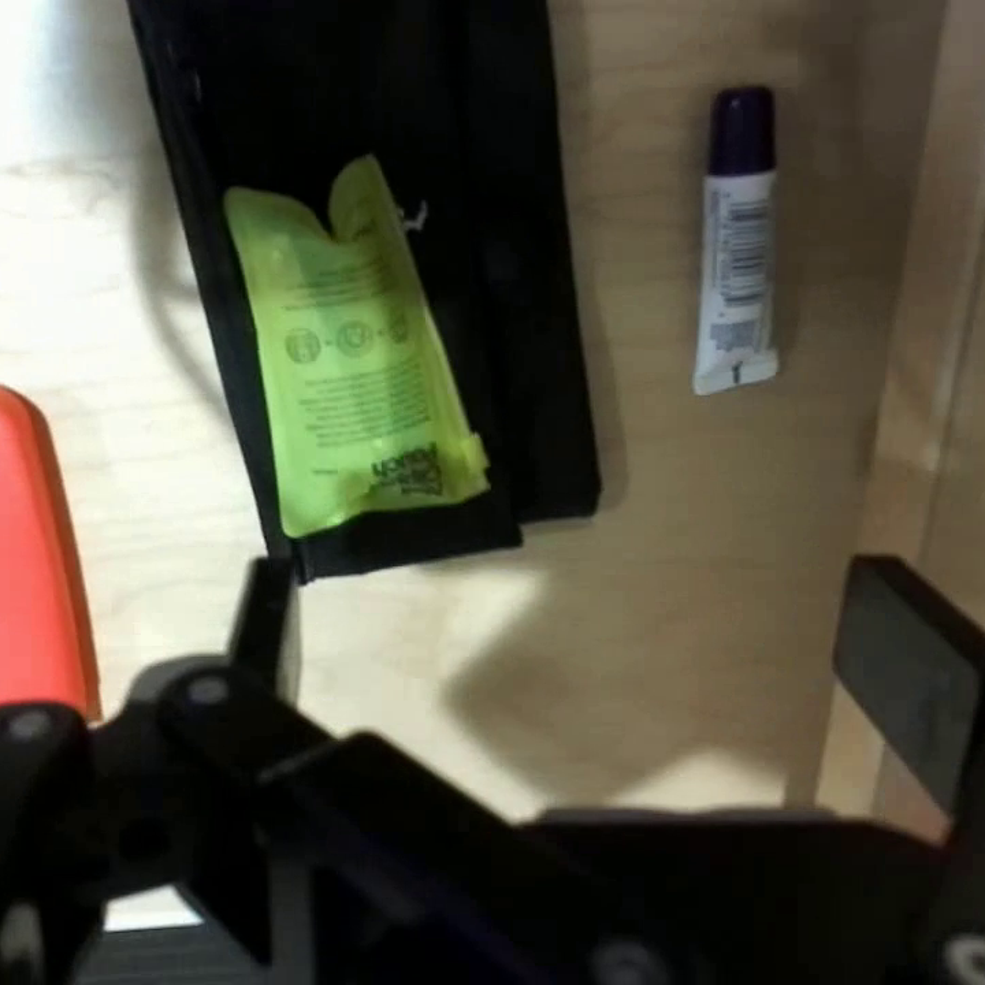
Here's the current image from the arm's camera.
In the wrist camera image, does the yellow paper near 361,375 need to be moved right or left to be at the small tube? Format: JSON
Answer: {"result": "right"}
Hey, quick question: would the small tube be too wide for the gripper if the fingers open to 3 cm? Format: JSON
Answer: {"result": false}
